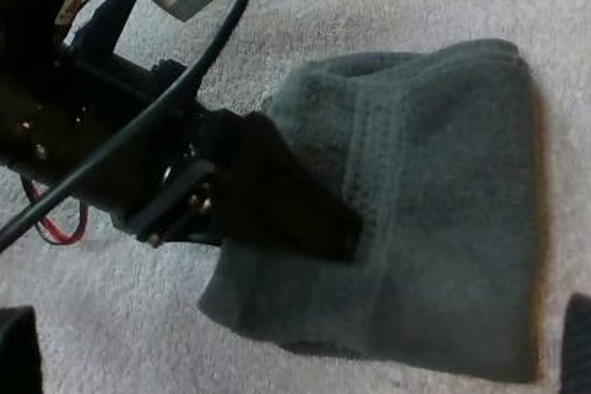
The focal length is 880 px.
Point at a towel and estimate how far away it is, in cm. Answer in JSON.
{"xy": [425, 215], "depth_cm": 38.8}
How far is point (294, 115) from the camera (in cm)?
43.2
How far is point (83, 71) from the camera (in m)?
0.315
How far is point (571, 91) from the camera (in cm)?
38.9
